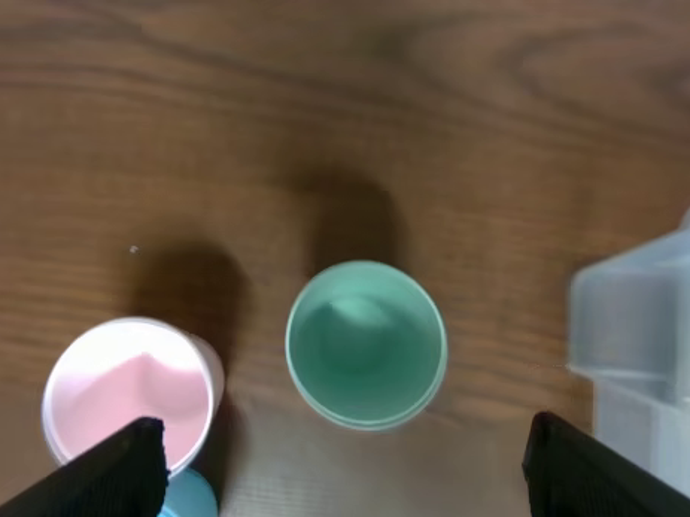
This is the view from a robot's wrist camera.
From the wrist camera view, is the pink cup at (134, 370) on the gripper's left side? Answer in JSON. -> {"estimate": true}
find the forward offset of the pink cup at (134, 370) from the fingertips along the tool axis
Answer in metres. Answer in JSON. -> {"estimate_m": 0.157}
